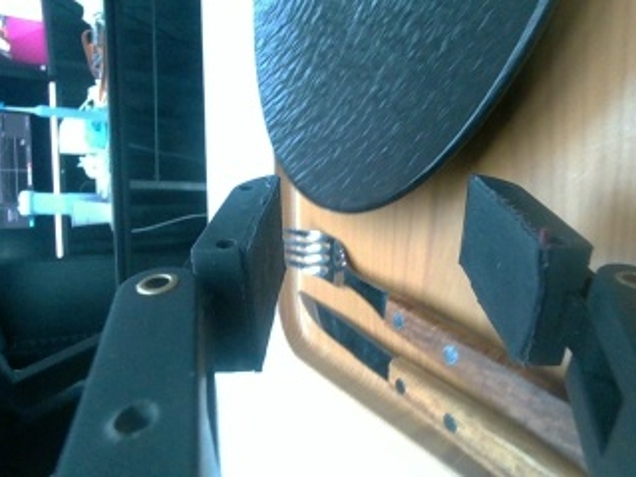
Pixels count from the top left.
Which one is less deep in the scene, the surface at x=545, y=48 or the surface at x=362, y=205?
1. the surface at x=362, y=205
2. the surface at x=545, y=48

2. the surface at x=545, y=48

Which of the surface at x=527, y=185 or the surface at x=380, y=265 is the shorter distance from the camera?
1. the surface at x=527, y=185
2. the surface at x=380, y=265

1. the surface at x=527, y=185

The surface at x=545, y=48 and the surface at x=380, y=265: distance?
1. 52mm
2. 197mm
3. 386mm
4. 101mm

4. 101mm

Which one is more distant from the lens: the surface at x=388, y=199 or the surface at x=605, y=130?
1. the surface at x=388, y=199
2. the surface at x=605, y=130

1. the surface at x=388, y=199

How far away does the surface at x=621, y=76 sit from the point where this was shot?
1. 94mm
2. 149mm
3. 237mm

1. 94mm

